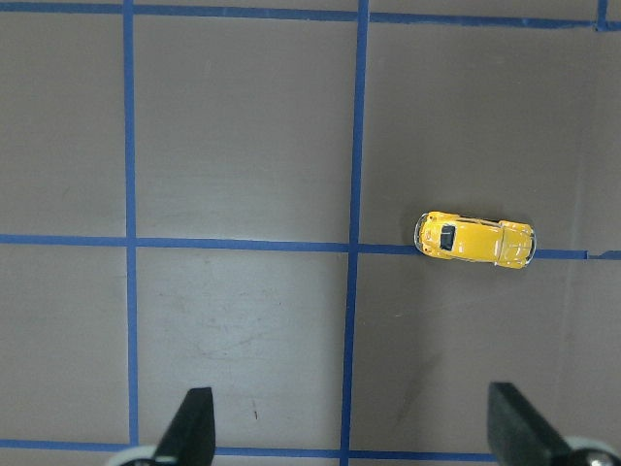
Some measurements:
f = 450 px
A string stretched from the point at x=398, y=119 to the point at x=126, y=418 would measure 45.0 centimetres.
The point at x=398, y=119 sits 47.4 centimetres from the camera.
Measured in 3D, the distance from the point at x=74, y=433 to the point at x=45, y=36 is 43.6 centimetres.
